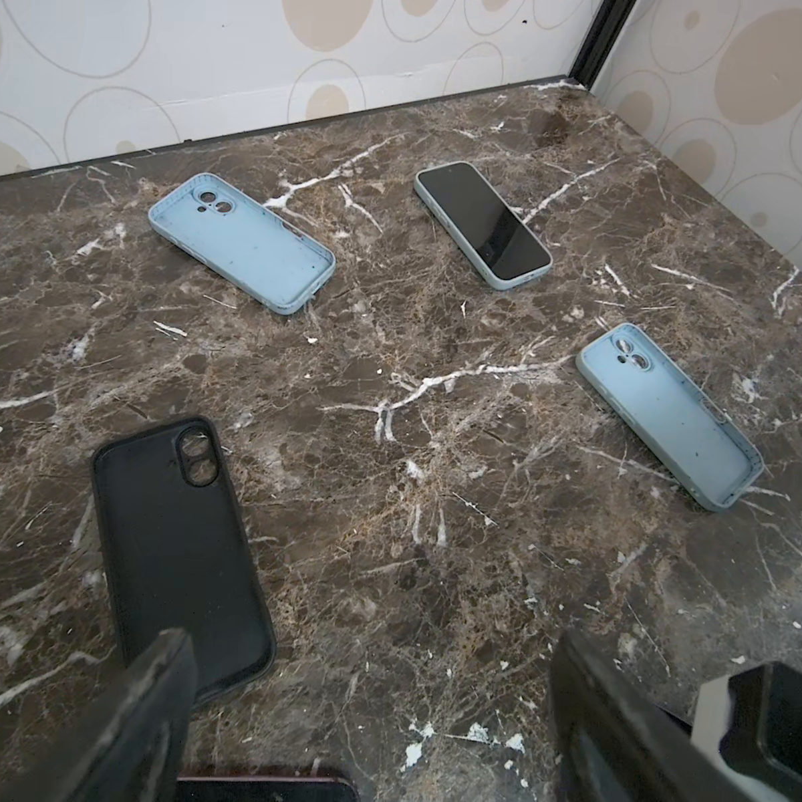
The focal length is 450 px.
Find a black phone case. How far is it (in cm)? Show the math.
Location: (174, 541)
Edge pixels: (139, 433), (213, 698)
Size in the image = √((213 - 139)² + (698 - 433)²) = 275 px
Actual size ≈ 14.9 cm
Depth = focal length · actual size / size in the image = 450 · 14.9 / 275 = 24.4 cm
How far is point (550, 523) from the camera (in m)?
0.305
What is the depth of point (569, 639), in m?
0.090
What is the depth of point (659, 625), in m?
0.284
